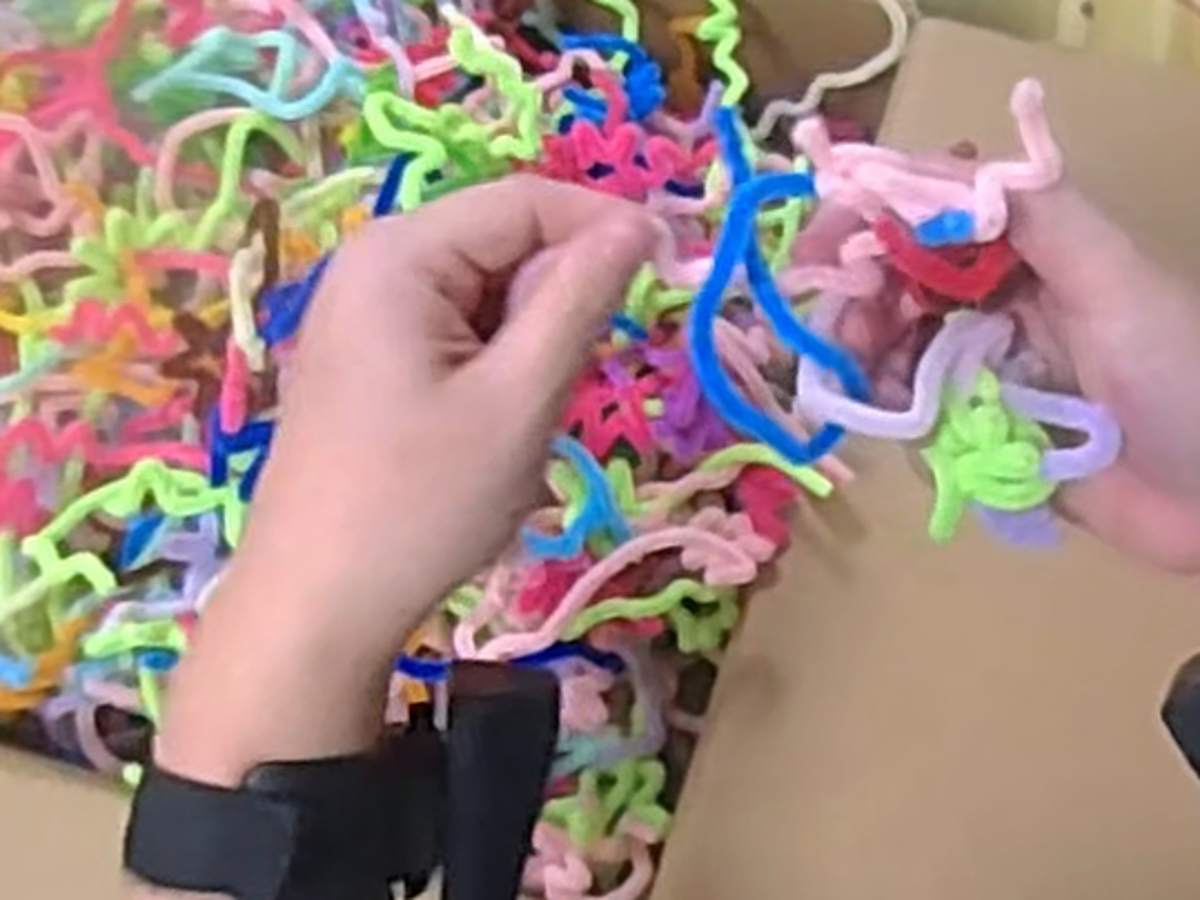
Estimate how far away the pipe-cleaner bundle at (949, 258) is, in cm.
37.4
